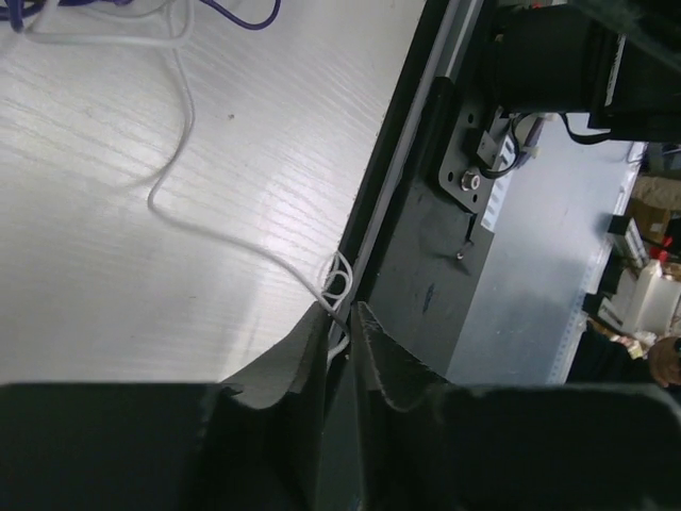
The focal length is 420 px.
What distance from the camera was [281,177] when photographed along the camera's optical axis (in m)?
0.186

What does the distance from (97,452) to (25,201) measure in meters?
0.123

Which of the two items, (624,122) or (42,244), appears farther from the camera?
(624,122)

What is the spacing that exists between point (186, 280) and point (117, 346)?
3.4cm

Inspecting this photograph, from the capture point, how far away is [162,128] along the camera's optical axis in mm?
144

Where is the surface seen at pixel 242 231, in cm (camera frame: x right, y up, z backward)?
(-4.3, 1.3, -17.8)

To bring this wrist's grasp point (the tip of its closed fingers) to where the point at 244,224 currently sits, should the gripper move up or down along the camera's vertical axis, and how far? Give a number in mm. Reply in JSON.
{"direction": "up", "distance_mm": 33}

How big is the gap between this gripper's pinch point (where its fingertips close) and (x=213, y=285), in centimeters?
5.9

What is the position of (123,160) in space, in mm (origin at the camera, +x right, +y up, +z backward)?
(-73, 34, -138)

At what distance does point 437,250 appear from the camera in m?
0.287

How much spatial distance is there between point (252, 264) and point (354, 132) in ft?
0.280

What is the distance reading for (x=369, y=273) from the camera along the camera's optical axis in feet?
0.814

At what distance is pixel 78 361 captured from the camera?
0.143 metres

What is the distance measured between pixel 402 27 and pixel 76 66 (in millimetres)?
160

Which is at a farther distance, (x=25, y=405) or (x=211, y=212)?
(x=211, y=212)

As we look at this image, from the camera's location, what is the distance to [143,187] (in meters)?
0.144

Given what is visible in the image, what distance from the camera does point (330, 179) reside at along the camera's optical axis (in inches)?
8.18

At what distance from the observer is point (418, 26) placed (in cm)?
22.8

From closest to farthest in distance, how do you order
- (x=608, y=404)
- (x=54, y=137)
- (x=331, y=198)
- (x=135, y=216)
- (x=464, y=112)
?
(x=608, y=404), (x=54, y=137), (x=135, y=216), (x=331, y=198), (x=464, y=112)

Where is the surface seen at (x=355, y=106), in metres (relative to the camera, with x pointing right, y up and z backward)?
(0.006, 0.078, -0.208)

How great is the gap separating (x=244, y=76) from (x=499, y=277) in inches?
11.72

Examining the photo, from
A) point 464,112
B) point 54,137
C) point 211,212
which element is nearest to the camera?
point 54,137

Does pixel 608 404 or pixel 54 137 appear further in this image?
pixel 54 137

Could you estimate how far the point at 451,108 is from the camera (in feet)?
0.835

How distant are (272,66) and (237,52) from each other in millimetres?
17

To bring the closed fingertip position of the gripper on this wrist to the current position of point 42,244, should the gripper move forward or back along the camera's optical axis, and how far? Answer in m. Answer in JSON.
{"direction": "back", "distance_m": 0.022}

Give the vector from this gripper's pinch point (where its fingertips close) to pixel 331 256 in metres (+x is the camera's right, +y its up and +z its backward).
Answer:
(-0.005, 0.020, -0.072)
